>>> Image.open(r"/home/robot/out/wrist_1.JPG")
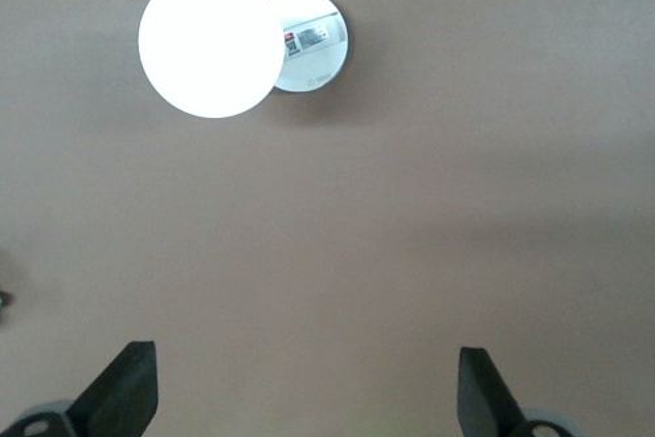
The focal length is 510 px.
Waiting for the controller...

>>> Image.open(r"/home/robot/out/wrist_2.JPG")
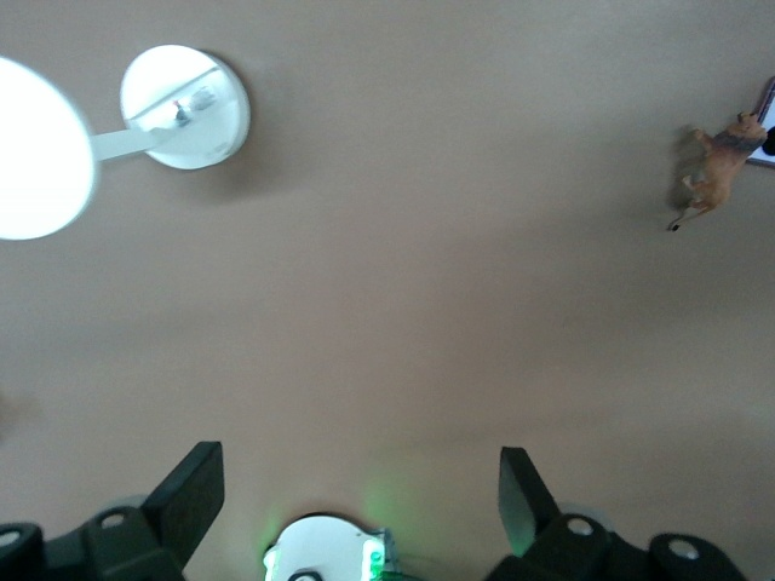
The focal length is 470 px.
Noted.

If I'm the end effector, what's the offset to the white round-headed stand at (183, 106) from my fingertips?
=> 20.1 cm left, 22.6 cm up, 33.0 cm forward
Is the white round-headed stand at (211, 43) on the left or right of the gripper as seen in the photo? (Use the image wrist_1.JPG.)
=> left
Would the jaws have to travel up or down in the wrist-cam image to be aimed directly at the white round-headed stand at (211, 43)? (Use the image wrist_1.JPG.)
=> up
